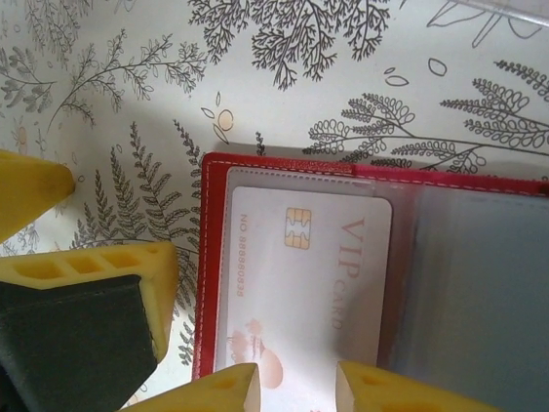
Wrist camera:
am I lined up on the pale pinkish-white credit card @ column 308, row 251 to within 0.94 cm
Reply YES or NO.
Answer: NO
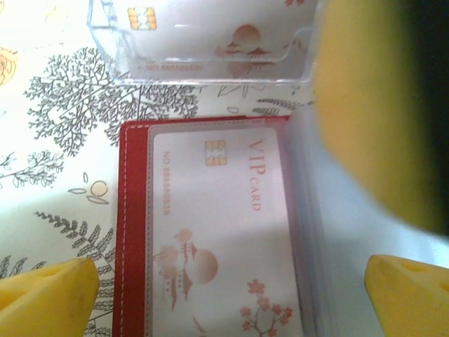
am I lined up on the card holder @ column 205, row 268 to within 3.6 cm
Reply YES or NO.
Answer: YES
